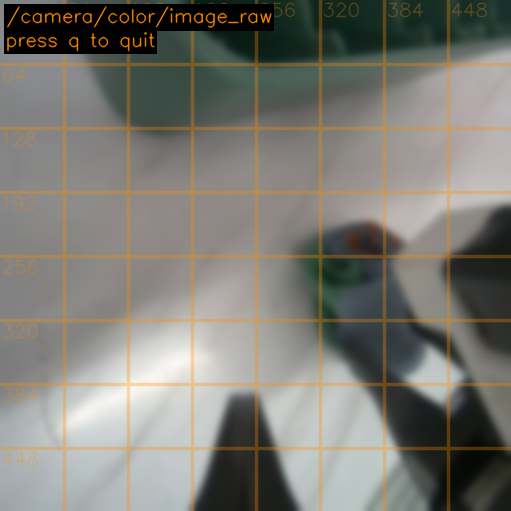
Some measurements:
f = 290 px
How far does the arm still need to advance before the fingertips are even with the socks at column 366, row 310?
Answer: 7cm
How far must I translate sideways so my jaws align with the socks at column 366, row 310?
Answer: Right: 7cm
